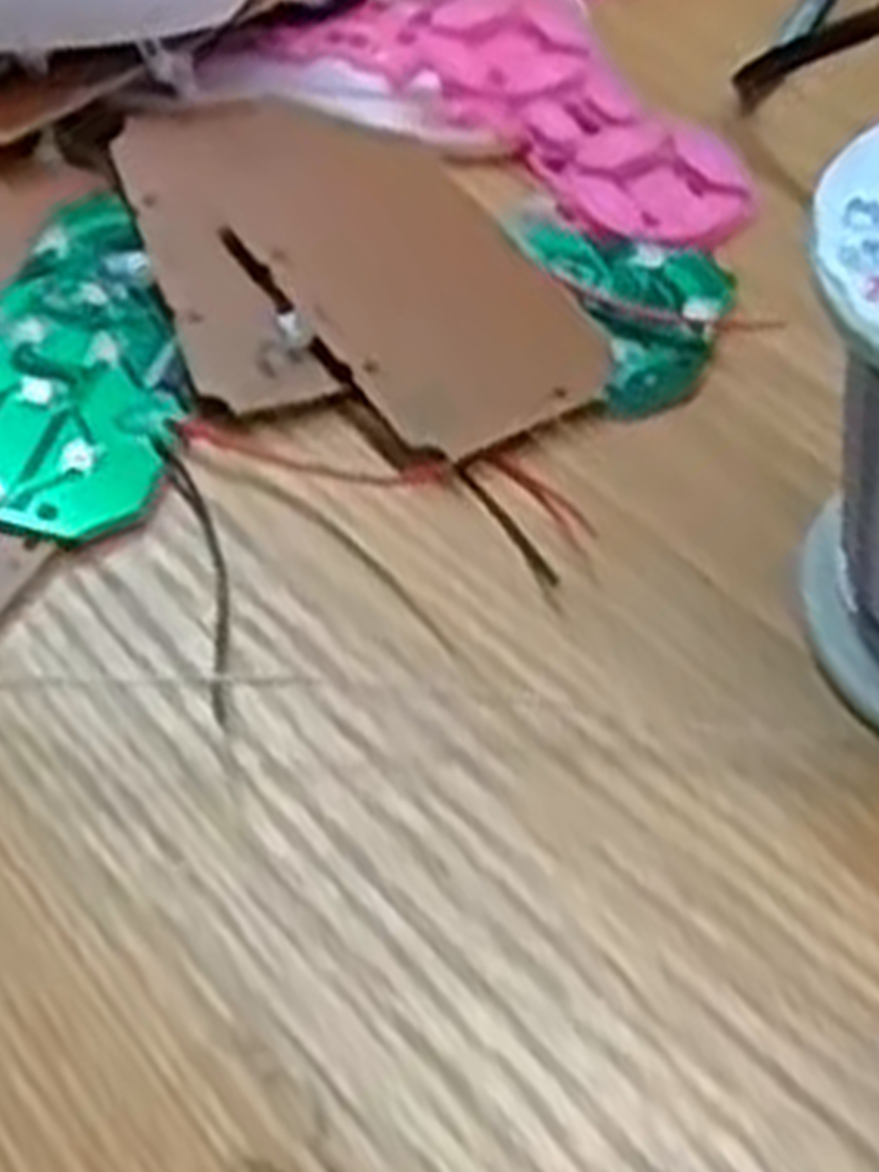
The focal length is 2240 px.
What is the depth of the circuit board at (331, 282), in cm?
36.5
